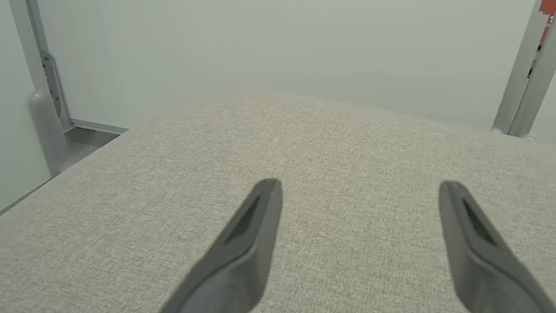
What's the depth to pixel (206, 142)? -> 15.2 inches.
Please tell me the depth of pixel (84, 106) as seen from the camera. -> 39.4 inches.
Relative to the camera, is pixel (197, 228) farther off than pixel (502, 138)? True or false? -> False.
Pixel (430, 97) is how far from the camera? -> 28.9 inches.
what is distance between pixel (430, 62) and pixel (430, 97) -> 2.7 inches.
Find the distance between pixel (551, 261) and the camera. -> 9.4 inches.
